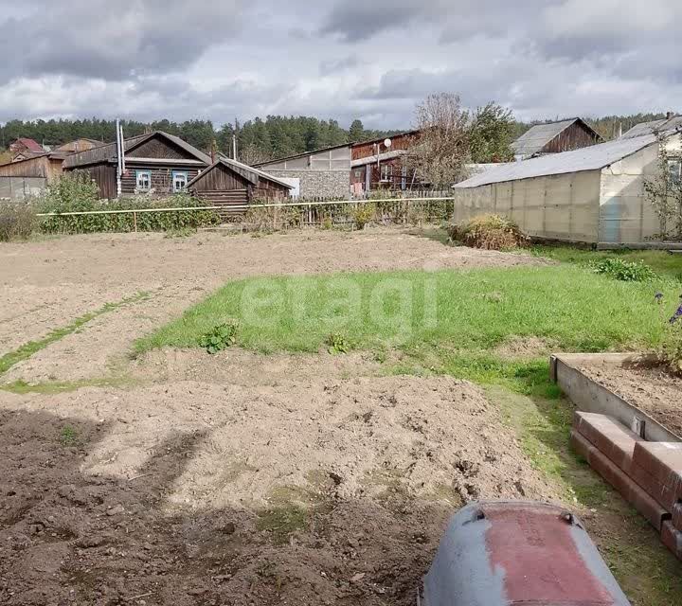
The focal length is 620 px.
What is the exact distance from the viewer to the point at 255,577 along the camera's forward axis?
2980 millimetres

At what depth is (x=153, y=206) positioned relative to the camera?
28.0m

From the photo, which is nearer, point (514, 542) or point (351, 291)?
point (514, 542)

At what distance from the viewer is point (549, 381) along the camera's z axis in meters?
6.15

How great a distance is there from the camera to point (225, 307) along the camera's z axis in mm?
8773

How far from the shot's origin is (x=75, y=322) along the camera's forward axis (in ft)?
29.7

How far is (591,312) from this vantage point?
785 centimetres

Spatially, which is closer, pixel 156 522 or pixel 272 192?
pixel 156 522

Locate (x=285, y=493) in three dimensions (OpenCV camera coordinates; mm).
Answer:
(-349, 1202, 3895)

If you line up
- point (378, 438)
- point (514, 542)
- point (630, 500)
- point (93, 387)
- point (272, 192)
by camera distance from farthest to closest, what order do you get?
point (272, 192), point (93, 387), point (378, 438), point (630, 500), point (514, 542)

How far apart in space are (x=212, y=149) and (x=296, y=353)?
35.9m

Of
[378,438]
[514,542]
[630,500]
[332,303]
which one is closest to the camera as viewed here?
[514,542]

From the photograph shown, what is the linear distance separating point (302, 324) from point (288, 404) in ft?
8.11

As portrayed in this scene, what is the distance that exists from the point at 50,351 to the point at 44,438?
2947 millimetres

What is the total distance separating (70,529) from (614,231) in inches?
574

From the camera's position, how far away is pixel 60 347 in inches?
296

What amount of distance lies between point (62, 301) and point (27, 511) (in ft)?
25.1

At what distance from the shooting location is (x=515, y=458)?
436cm

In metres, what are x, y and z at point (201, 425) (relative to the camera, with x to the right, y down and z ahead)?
(-1.12, 0.98, 4.94)

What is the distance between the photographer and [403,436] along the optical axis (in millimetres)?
4664

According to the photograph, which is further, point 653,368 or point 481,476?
point 653,368

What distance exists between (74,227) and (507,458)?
2523 centimetres

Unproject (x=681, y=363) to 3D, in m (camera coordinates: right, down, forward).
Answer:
(3.23, 0.57, 5.86)
